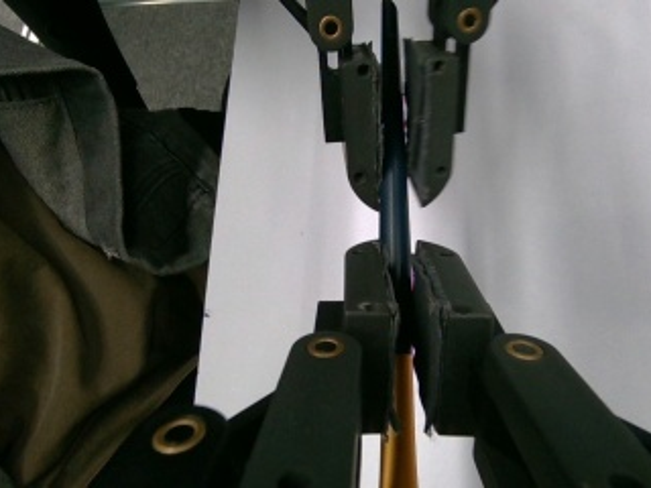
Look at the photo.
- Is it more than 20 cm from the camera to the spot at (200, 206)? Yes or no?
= yes
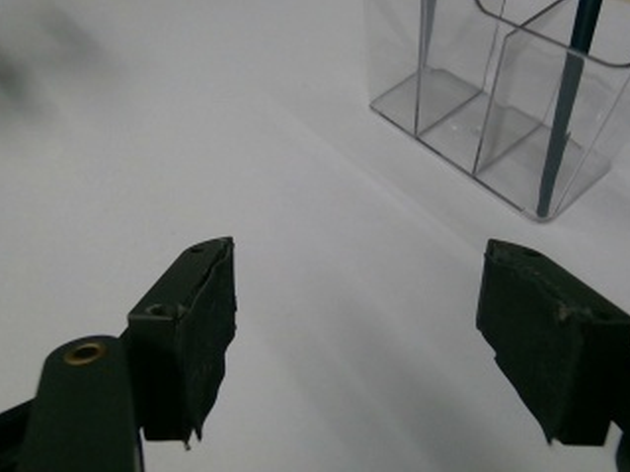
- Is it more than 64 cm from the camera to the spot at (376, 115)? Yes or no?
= no
